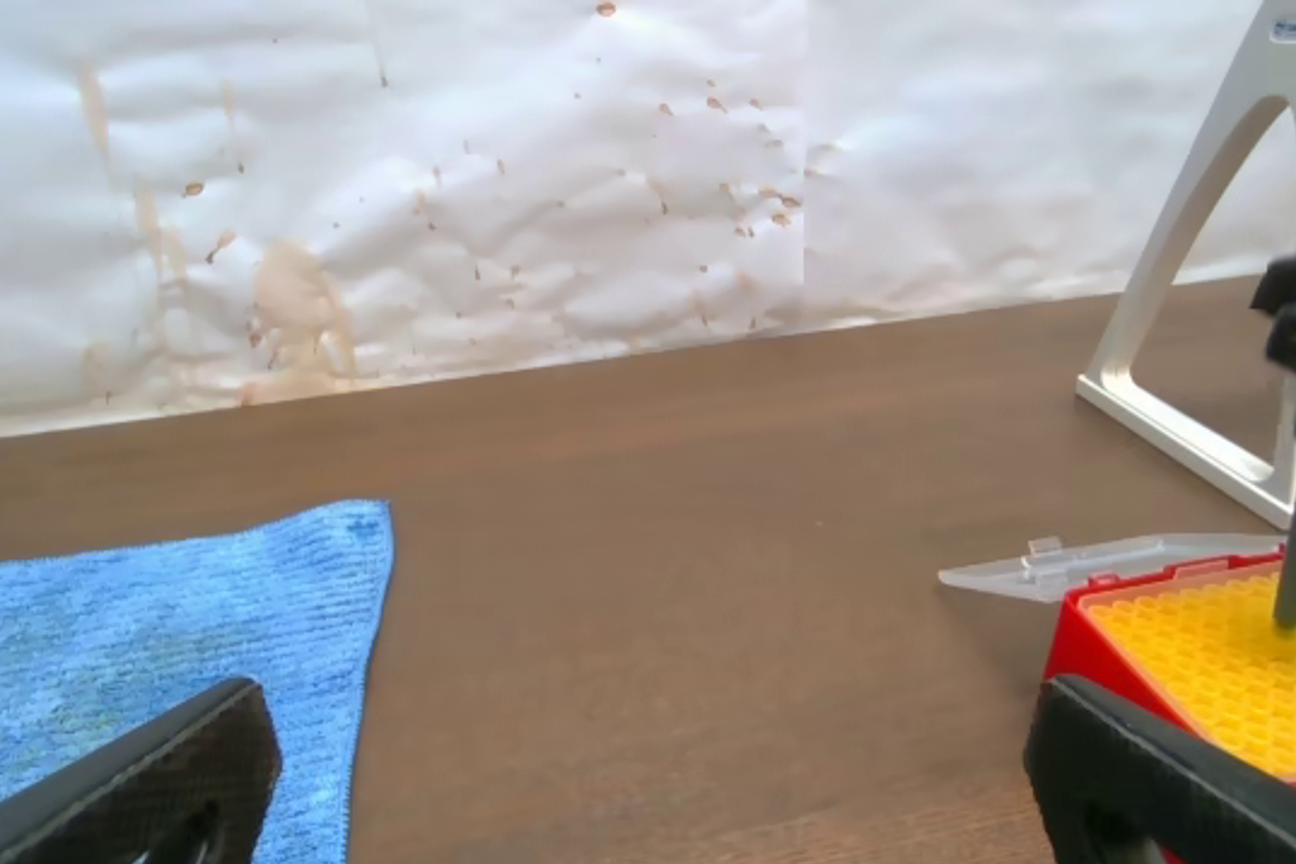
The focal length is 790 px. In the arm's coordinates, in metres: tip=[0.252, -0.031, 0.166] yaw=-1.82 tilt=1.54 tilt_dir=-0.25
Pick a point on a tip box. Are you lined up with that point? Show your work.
Tip box: at (1253, 664)
Going straight down, the gripper lands: below the picture
Error right in the picture ≈ 0.186 m
Error up in the picture ≈ 0.128 m
Picture right, in the arm's axes = (cos(yaw), sin(yaw)) = (cos(-1.82), sin(-1.82)) = (-0.247, -0.969)
Picture up, in the arm's axes = (-sin(yaw), cos(yaw)) = (0.969, -0.247)
Move = error right · picture right + error up · picture up = 0.186 · (-0.247, -0.969) + 0.128 · (0.969, -0.247) = (0.078, -0.212) m
New position = tip + move = (0.252, -0.031) + (0.078, -0.212) = (0.330, -0.243) m
Distance to move = √(0.078² + (-0.212)²) = 0.226 m
Lined up (within 0.02 m)? 0.226 ≥ 0.02, so no
